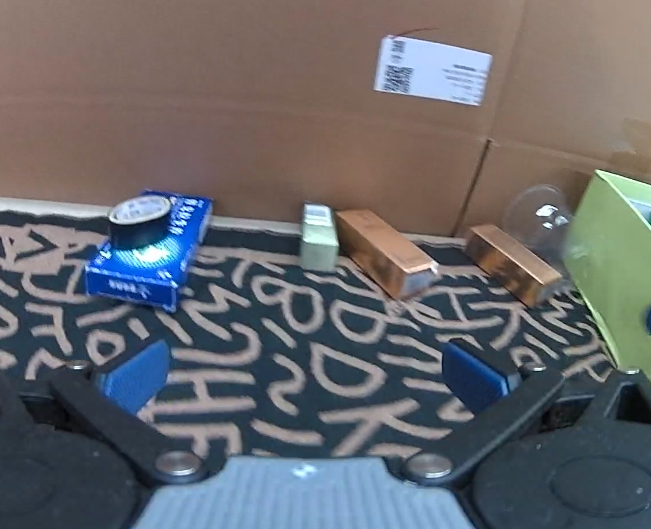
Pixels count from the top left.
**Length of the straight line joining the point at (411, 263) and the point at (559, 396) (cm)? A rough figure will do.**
19 centimeters.

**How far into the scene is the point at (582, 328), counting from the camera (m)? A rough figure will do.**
0.29 meters.

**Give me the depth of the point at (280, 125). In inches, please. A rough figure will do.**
11 inches.

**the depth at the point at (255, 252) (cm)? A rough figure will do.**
29 centimeters.

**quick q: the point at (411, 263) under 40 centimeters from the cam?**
Yep.

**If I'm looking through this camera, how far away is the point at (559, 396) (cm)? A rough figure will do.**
8 centimeters.

